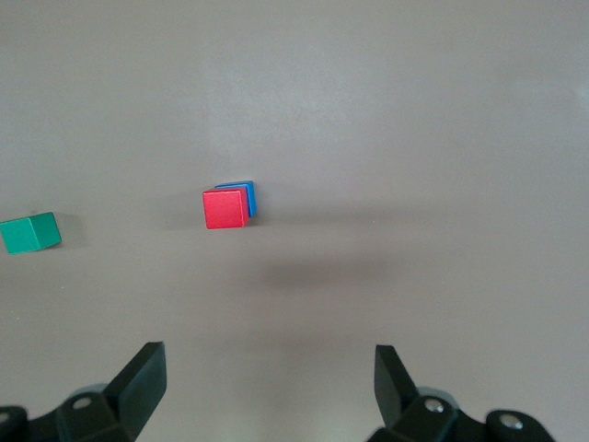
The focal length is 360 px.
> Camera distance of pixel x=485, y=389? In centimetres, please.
60.7
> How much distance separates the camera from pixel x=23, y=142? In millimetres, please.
536
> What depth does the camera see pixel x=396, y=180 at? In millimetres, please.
542
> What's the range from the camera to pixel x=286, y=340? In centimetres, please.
59.4
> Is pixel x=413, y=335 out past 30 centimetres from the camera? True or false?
True.
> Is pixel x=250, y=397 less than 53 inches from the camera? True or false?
True.
